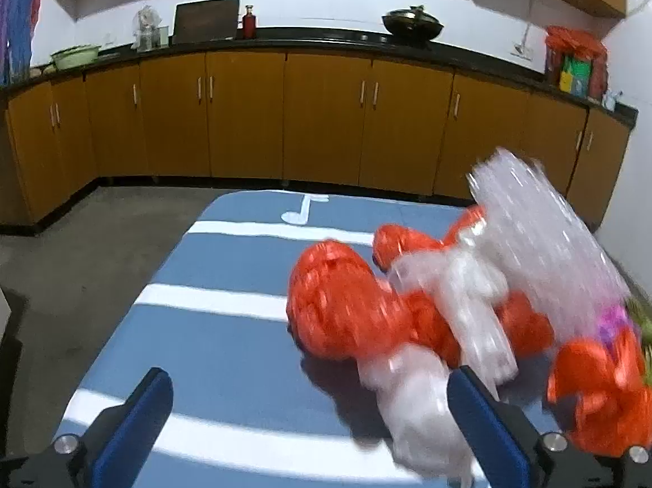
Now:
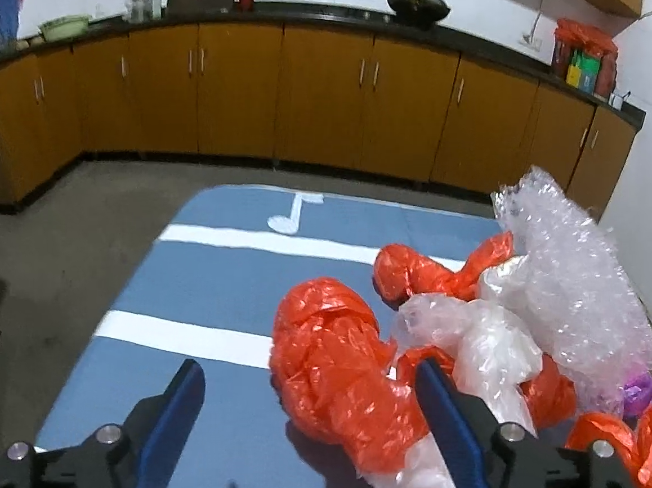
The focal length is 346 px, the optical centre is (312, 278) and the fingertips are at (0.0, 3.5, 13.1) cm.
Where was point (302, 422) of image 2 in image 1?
[313, 345]
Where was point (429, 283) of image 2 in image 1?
[418, 249]
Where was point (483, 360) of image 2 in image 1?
[455, 285]
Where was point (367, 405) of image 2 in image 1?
[367, 323]
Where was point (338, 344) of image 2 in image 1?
[340, 283]
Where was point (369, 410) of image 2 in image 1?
[368, 327]
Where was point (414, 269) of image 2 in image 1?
[405, 241]
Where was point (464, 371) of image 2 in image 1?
[442, 299]
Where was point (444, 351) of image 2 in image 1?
[427, 289]
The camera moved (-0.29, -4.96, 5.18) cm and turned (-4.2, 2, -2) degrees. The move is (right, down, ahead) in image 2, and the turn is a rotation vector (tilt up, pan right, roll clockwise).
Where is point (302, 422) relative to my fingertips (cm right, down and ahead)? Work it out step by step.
Match in image 1: (313, 345)
Lens distortion: too large to triangulate
Estimated depth ≈ 16.4 cm
Right of the camera ≈ -0.5 cm
Down from the camera ≈ 7.3 cm
From the fingertips = (right, down, depth) - fingertips = (-0.5, 7.3, 16.4) - (0.0, 3.5, 13.1) = (-0.5, 3.8, 3.3) cm
Between the fingers? no
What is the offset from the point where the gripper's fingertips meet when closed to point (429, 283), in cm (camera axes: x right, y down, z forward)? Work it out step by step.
Match in image 1: (418, 249)
Lens distortion: small
Corrected for the turn = (418, 249) rotated by (4.2, -2, 2) degrees = (407, 227)
Disparity in y = 227 - 283 = -56 px
Pixels from centre = 227 - 278 = -51 px
Depth = (focal length * move down - pixels from centre * move ahead) / disparity = (346 * (-4.96) - (-51) * 5.18) / (-56) = (-1716.16 - (-264.18)) / (-56) = -1451.98 / (-56) = 25.9 cm
Right of the camera ≈ 9.1 cm
Down from the camera ≈ 0.4 cm
From the fingertips = (right, down, depth) - fingertips = (9.1, 0.4, 25.9) - (0.0, 3.5, 13.1) = (9.1, -3.1, 12.8) cm
Between the fingers? no
